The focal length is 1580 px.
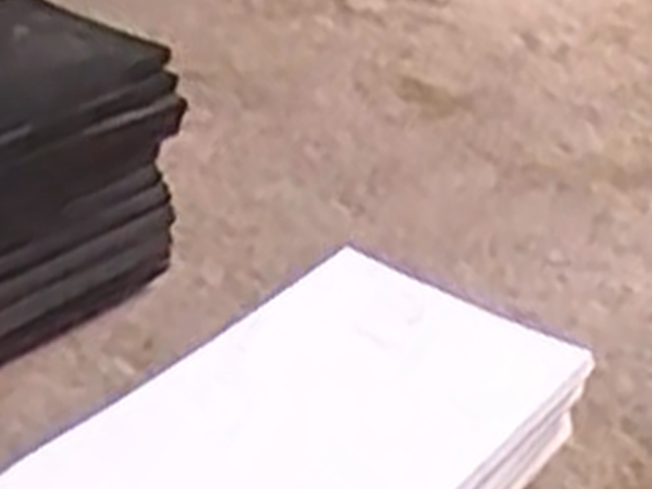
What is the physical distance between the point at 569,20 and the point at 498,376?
638 mm

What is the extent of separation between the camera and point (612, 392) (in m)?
0.928

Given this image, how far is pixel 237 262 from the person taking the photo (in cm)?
98.6

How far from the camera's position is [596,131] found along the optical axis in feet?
3.920

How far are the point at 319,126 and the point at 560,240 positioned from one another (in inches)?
8.57

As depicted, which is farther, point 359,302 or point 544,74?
point 544,74

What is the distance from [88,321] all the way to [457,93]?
42.1cm

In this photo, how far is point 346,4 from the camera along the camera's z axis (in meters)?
1.357

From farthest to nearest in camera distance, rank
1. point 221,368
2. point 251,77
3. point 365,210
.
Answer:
point 251,77 → point 365,210 → point 221,368

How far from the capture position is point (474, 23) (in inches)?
53.89

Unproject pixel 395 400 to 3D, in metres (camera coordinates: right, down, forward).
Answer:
(0.033, 0.076, 0.767)

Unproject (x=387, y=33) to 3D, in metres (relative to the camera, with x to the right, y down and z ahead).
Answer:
(0.051, -0.175, 1.309)

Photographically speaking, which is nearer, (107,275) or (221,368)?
(221,368)

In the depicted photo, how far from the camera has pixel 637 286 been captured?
3.339ft

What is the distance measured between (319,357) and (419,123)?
1.390ft

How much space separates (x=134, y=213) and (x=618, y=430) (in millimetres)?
302

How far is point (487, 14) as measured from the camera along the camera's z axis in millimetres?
1397

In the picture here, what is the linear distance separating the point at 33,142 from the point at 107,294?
0.426ft

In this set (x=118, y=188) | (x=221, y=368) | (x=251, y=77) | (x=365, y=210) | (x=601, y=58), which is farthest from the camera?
(x=601, y=58)

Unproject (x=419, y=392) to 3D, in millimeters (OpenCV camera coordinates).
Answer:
(46, 72, 774)

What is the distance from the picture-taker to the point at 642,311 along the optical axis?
3.310 ft

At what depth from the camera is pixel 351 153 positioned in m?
1.134

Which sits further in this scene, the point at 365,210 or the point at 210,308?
the point at 365,210
